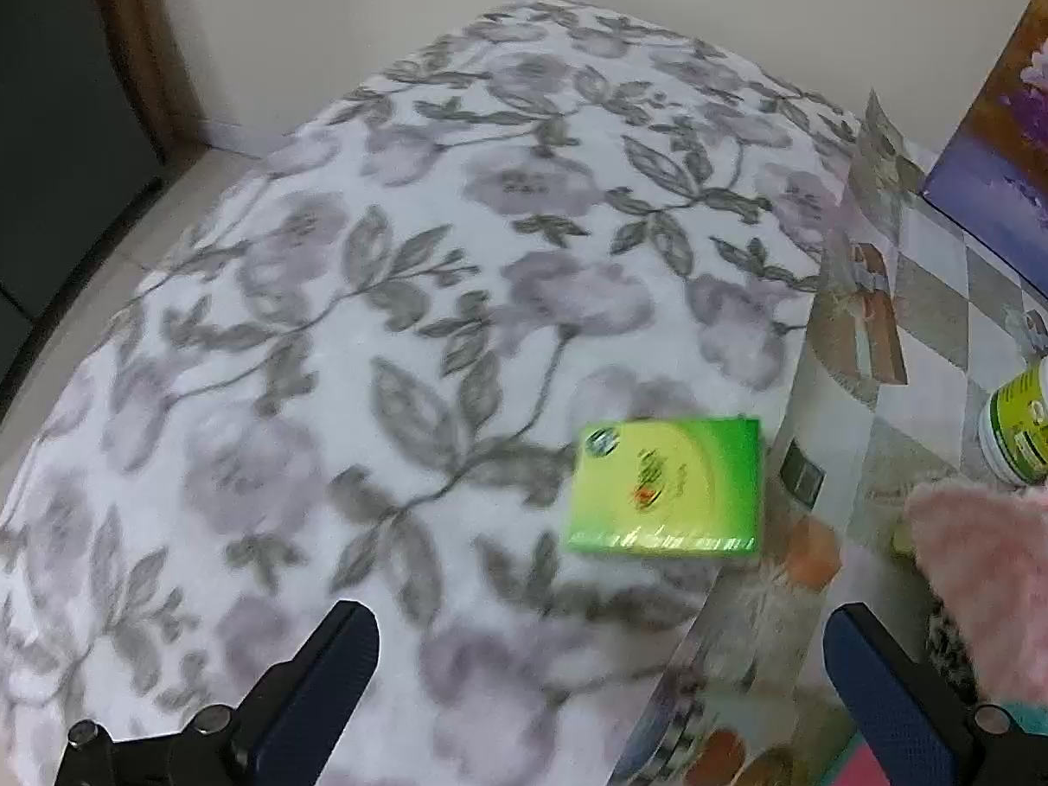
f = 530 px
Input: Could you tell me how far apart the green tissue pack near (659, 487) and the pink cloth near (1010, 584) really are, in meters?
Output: 0.141
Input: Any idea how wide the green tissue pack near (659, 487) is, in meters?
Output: 0.062
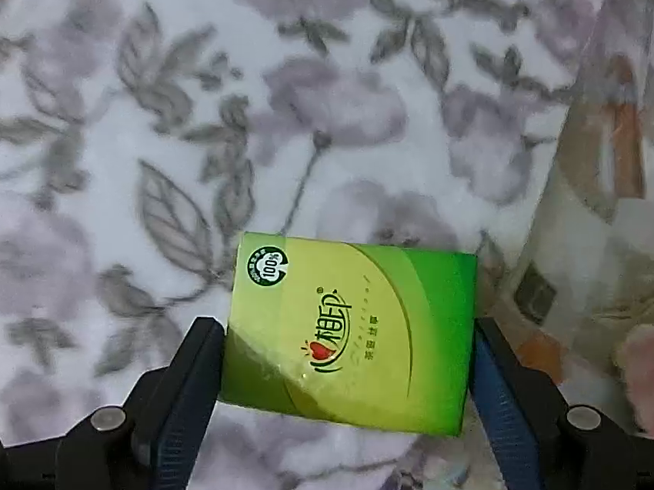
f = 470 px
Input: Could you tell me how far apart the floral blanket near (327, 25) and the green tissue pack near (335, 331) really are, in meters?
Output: 0.173
